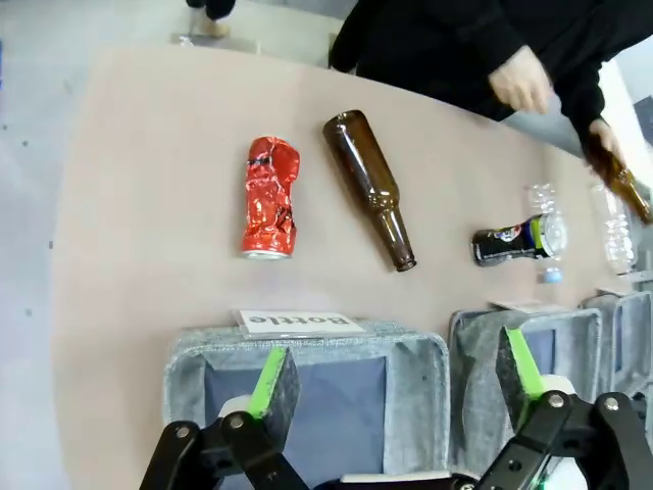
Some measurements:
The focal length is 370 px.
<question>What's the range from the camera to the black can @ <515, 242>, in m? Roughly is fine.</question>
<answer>0.44 metres</answer>
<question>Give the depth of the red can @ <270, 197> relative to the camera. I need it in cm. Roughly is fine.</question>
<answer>35 centimetres</answer>
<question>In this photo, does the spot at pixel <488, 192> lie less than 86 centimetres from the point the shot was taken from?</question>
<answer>yes</answer>
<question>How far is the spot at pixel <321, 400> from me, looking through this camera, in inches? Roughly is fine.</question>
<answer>15 inches</answer>
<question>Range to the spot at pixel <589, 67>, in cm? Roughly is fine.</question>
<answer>49 centimetres</answer>
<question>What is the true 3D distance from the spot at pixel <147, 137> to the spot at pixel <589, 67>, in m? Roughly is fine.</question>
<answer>0.71 metres</answer>
